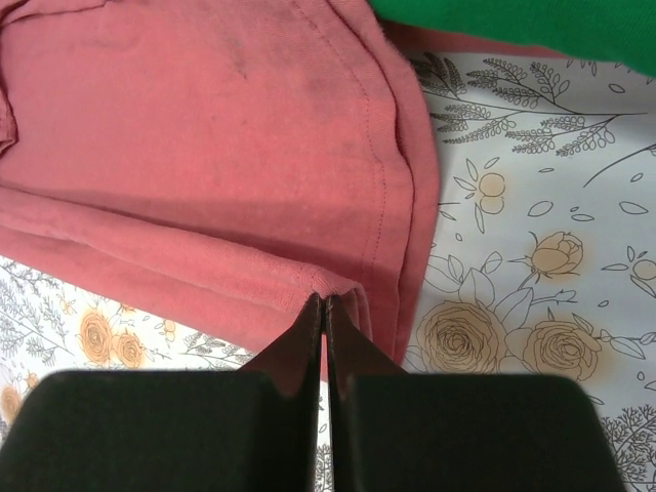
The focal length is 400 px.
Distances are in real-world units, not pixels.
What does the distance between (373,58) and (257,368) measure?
0.145 m

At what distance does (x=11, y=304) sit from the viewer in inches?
14.67

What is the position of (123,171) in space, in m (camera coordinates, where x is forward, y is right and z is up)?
(0.279, -0.143, 0.055)

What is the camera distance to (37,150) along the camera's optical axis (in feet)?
1.073

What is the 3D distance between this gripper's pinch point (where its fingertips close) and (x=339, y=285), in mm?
9

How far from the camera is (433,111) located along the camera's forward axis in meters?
0.179

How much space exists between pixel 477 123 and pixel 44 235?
30.5 cm

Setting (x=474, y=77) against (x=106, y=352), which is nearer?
(x=474, y=77)

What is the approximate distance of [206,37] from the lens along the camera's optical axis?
0.752 ft

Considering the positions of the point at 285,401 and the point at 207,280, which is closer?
the point at 285,401

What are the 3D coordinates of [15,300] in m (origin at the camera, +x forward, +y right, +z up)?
(0.367, -0.289, -0.046)

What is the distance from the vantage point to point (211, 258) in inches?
7.89

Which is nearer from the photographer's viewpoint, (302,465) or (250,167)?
(302,465)

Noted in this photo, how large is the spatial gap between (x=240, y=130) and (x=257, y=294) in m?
0.101

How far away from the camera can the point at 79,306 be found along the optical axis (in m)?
0.320

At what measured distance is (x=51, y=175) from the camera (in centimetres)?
32.0

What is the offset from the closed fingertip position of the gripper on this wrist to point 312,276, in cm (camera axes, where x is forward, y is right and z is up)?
(0.8, -0.5, 0.9)

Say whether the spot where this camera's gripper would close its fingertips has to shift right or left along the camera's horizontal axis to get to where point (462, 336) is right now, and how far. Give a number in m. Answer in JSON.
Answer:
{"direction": "right", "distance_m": 0.062}

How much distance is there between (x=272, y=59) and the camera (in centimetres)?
20.7

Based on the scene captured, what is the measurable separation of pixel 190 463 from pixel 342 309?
0.097 metres

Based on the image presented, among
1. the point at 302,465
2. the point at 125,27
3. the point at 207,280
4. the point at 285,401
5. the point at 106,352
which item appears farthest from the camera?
the point at 106,352

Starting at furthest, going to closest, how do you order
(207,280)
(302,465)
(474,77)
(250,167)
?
(250,167) > (207,280) > (474,77) > (302,465)

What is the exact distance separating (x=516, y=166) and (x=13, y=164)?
396 mm

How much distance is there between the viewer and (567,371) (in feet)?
0.536

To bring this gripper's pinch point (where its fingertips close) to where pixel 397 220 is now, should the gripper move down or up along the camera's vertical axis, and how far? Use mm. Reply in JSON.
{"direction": "up", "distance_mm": 33}

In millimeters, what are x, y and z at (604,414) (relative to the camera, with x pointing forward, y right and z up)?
(159, 110, -65)

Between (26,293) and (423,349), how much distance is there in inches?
14.12
